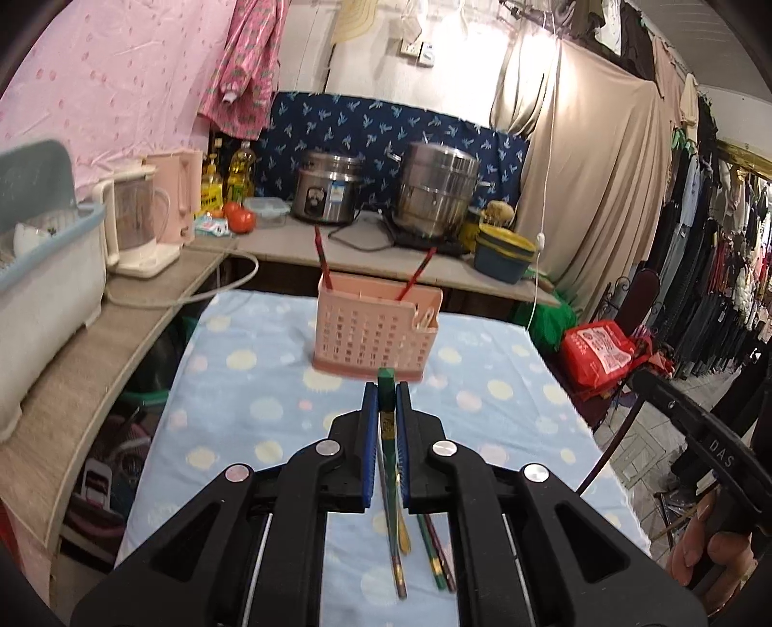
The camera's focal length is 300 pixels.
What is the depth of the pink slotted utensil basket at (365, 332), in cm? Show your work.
Physical size ≈ 17.7 cm
Edge pixels: (316, 321), (435, 337)
Apparent size = √((435 − 316)² + (337 − 321)²) = 120 px
Distance from the camera = focal length × physical size ÷ apparent size = 300 × 17.7 ÷ 120 = 44.2 cm
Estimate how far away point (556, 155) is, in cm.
100.3
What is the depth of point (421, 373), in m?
0.486
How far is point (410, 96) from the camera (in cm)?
109.3
